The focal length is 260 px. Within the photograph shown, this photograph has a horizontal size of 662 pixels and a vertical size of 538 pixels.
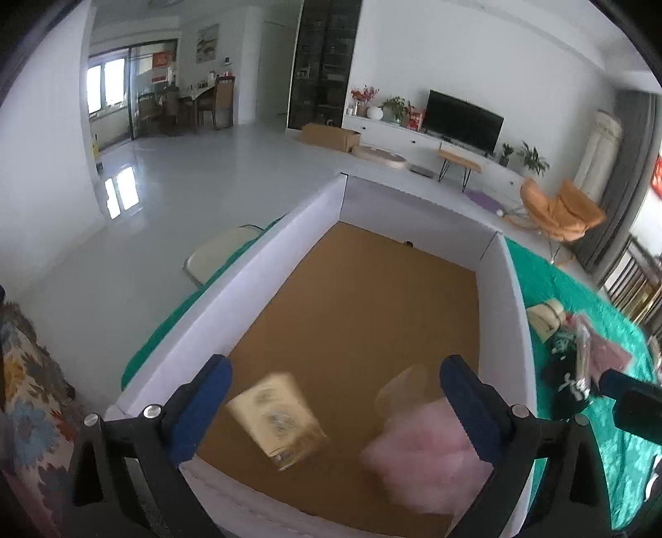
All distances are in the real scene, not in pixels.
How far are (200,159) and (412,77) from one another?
258.1cm

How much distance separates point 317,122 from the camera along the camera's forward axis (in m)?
2.90

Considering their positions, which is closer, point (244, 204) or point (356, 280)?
point (356, 280)

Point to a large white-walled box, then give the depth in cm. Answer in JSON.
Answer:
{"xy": [503, 298], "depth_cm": 28.0}

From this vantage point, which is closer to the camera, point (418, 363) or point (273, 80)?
point (418, 363)

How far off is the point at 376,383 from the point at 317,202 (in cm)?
25.7

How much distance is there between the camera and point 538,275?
0.47m

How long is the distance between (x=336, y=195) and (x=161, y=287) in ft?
3.72

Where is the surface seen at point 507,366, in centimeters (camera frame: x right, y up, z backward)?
(17.8, -8.5, -20.9)

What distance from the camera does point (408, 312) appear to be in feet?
1.05

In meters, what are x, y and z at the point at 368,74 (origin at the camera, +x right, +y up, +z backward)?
(0.409, 2.521, -2.285)

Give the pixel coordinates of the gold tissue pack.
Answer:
[277, 418]

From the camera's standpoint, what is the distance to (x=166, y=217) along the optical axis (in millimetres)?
1507

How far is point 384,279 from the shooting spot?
355 millimetres

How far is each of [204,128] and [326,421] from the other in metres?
4.54

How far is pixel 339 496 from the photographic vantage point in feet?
0.51

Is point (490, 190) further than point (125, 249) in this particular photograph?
Yes

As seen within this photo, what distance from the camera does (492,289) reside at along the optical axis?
0.32m

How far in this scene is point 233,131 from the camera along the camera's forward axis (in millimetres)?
3133
